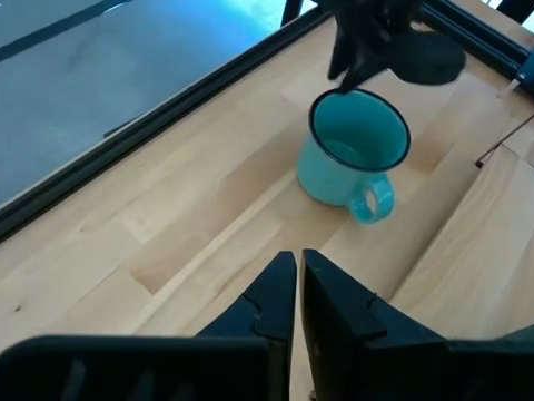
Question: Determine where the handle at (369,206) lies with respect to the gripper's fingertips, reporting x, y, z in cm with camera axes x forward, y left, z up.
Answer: (27.8, -10.2, 1.7)

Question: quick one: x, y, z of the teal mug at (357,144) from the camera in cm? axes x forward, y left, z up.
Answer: (43.8, -11.2, 7.3)

